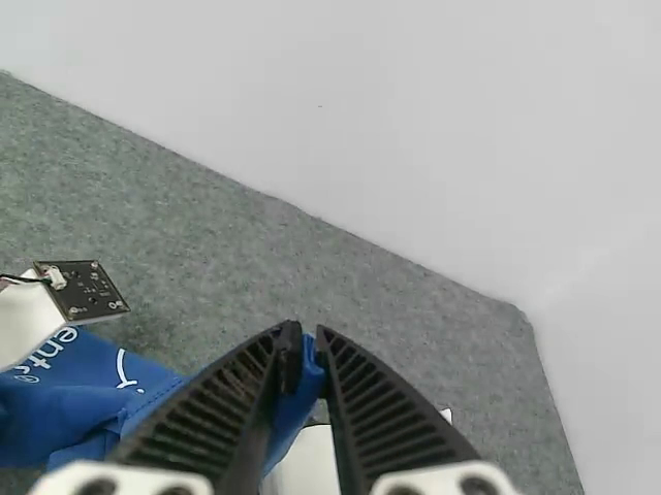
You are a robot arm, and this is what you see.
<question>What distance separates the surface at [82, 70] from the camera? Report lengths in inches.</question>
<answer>18.9 inches.</answer>
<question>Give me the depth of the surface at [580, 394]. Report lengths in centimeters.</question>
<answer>60.9 centimeters.</answer>
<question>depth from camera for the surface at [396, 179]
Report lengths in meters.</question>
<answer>0.579 meters.</answer>
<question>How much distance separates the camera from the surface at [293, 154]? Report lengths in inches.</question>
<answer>21.8 inches.</answer>
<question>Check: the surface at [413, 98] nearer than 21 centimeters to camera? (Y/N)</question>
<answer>N.</answer>
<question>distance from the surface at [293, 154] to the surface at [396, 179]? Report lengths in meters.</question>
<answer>0.130 meters.</answer>
